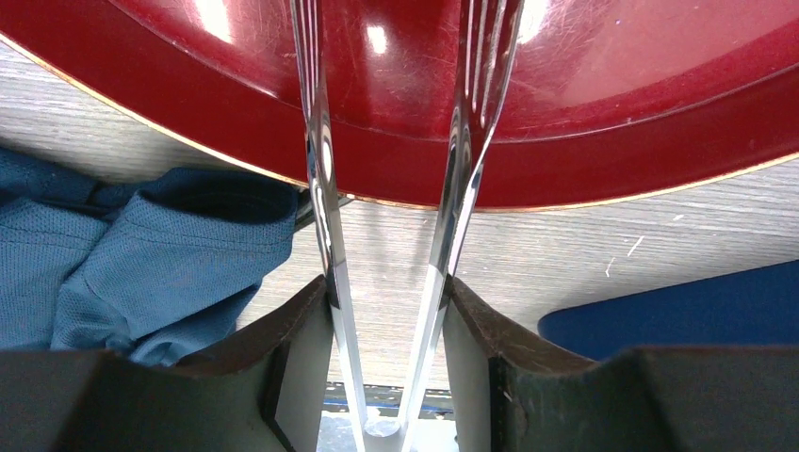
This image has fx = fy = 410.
**Swinging the camera right or left: which one points it more away from the red tray located at [653, 101]?**
Left

**Splitting the photo down the middle, which half would be wrong to throw away if the part of the red tray located at [653, 101] is needed, left or right?**
Right

